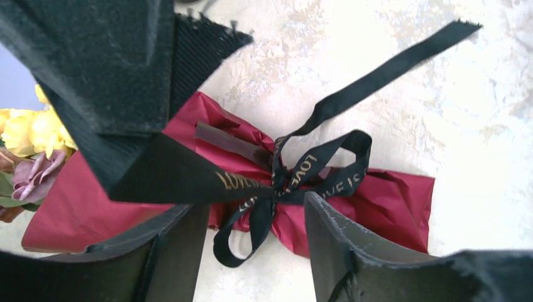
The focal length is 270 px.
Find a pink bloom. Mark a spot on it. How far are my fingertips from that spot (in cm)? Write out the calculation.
Where the fingertips would meet: at (256, 197), depth ≈ 14.8 cm
Pink bloom: at (36, 173), depth ≈ 25.2 cm
Forward = object depth - fingertip depth = 25.2 - 14.8 = 10.4 cm
Right of the fingertips ≈ -21.3 cm
Down from the fingertips ≈ -0.4 cm
Total distance = √(forward² + right² + down²) = √(10.4² + (-21.3)² + (-0.4)²) = 23.7 cm
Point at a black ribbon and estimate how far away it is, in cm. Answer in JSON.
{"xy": [339, 185], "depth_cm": 22.0}
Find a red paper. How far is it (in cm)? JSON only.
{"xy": [78, 218], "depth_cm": 24.5}
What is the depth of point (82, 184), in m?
0.241
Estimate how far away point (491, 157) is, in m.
0.269
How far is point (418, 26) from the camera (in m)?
0.331
